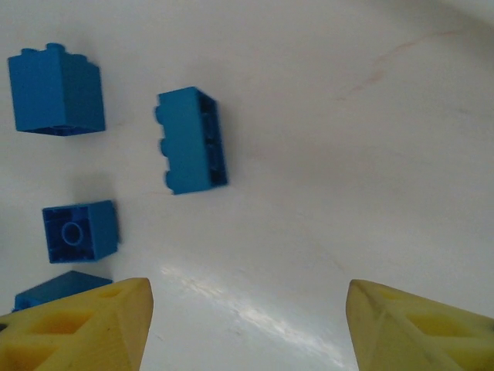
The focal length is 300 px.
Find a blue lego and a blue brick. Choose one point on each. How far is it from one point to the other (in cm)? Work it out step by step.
Blue lego: at (57, 96), depth ≈ 15.1 cm
Blue brick: at (81, 231), depth ≈ 16.4 cm
Gap in the image plane ≈ 7.0 cm
Depth gap = 16.4 - 15.1 = 1.3 cm
Straight-line distance = sqrt(gap in the image plane^2 + depth gap^2) = sqrt(7.0^2 + 1.3^2) = 7.1 cm
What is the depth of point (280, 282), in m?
0.165
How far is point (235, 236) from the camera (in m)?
0.169
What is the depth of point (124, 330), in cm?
7.6
